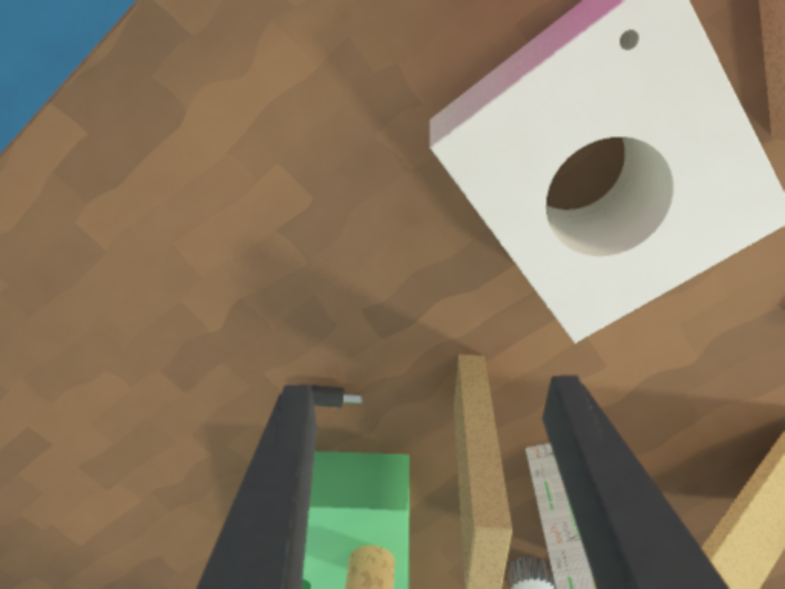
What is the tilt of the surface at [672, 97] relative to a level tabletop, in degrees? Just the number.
0
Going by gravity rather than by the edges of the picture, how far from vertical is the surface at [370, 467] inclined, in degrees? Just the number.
0
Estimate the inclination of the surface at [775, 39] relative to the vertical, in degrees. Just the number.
0
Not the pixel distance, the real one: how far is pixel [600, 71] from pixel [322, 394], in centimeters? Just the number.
21
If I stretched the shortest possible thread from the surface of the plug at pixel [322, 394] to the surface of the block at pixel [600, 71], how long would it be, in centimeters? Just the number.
12
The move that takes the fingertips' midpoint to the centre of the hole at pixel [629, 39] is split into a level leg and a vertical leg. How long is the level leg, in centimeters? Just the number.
9
